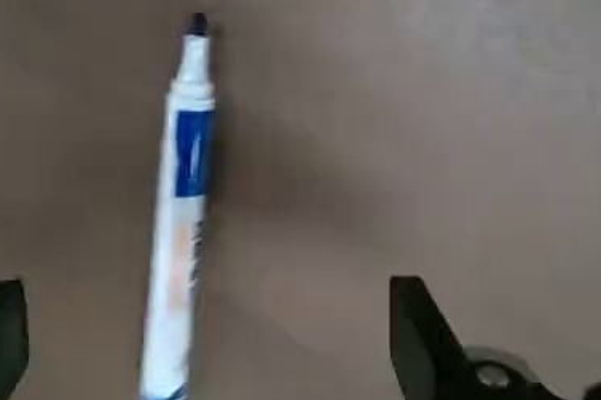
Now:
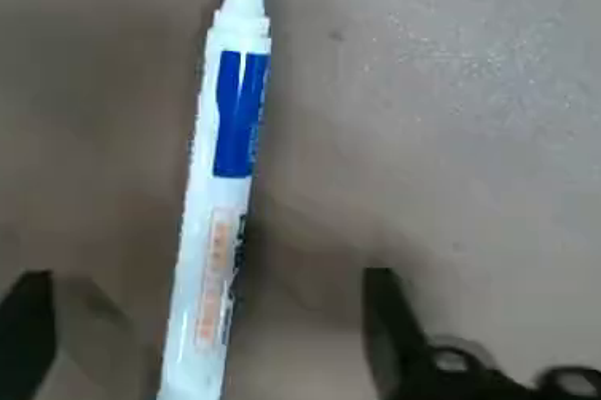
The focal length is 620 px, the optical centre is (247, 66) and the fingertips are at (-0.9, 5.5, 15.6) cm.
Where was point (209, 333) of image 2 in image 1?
[178, 304]
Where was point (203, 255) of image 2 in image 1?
[171, 251]
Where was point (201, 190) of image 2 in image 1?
[168, 207]
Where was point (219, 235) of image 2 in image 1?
[182, 235]
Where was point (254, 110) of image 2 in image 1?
[204, 150]
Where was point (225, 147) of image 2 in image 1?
[183, 178]
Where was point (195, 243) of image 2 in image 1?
[164, 241]
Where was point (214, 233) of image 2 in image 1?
[178, 235]
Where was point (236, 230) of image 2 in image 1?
[195, 232]
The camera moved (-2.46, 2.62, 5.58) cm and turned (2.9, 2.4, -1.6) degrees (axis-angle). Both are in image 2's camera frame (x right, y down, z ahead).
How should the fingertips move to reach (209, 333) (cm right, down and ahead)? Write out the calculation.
Same point in image 1: (178, 304)
Lens distortion: small
With the camera's turn undone = (178, 304) rotated by (-2.9, -2.4, 1.6) degrees = (143, 340)
Disparity in x = 143 - 209 = -66 px
Pixels from centre = 143 - 247 = -104 px
Depth = (focal length * move right - pixels from centre * move ahead) / disparity = (620 * (-2.46) - (-104) * 5.58) / (-66) = (-1525.2 - (-580.32)) / (-66) = -944.88 / (-66) = 14.3 cm
Right of the camera = (x - centre x) * depth / focal length = (209 - 247) * 14.3 / 620 = -0.9 cm
Down from the camera = (y - centre y) * depth / focal length = (333 - 66) * 14.3 / 620 = 6.2 cm
From the fingertips = (right, down, depth) - fingertips = (-0.9, 6.2, 14.3) - (-0.9, 5.5, 15.6) = (0.0, 0.7, -1.3) cm
Between the fingers? yes
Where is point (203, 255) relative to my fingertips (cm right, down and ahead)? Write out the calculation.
Same point in image 1: (171, 251)
Lens distortion: small
With the camera's turn undone = (171, 251) rotated by (-2.9, -2.4, 1.6) degrees = (137, 284)
Disparity in x = 137 - 203 = -66 px
Pixels from centre = 137 - 247 = -110 px
Depth = (focal length * move right - pixels from centre * move ahead) / disparity = (620 * (-2.46) - (-110) * 5.58) / (-66) = (-1525.2 - (-613.8)) / (-66) = -911.4 / (-66) = 13.8 cm
Right of the camera = (x - centre x) * depth / focal length = (203 - 247) * 13.8 / 620 = -1.0 cm
Down from the camera = (y - centre y) * depth / focal length = (255 - 66) * 13.8 / 620 = 4.2 cm
From the fingertips = (right, down, depth) - fingertips = (-1.0, 4.2, 13.8) - (-0.9, 5.5, 15.6) = (-0.1, -1.3, -1.8) cm
Between the fingers? maybe
